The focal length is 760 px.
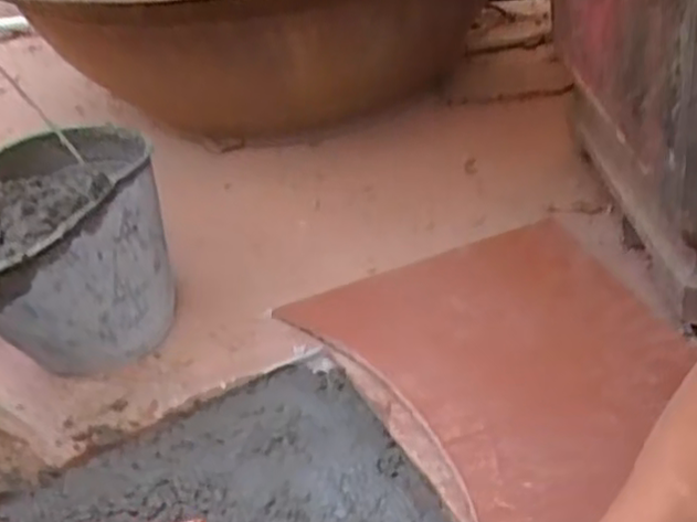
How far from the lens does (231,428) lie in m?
0.82

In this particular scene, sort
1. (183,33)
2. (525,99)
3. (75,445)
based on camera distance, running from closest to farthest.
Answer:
1. (75,445)
2. (183,33)
3. (525,99)

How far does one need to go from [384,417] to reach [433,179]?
0.45 metres

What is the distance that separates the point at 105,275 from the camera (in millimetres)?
841

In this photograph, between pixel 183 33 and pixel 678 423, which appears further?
pixel 183 33

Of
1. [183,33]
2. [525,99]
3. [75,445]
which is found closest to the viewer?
[75,445]

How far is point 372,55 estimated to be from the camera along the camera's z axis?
1197 mm

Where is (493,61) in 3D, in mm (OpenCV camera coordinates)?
(264, -346, 1372)

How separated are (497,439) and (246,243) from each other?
52.6 centimetres

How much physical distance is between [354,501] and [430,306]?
0.24 meters

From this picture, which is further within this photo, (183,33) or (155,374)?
(183,33)

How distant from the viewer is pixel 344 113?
4.295ft

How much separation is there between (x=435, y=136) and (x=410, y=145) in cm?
4.6

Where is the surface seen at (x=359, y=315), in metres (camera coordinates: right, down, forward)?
(0.017, 0.065, 0.874)

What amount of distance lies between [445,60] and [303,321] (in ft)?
2.00

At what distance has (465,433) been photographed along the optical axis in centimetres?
72.1

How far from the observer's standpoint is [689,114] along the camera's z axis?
2.100 feet

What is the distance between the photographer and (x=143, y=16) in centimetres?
105.9

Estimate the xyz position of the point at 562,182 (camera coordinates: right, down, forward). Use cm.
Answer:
(32.0, -11.3, 110.9)

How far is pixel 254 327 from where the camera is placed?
929 mm

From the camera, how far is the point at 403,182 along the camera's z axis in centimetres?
113.7

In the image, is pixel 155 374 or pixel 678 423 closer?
pixel 678 423

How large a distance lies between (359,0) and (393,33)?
0.398ft
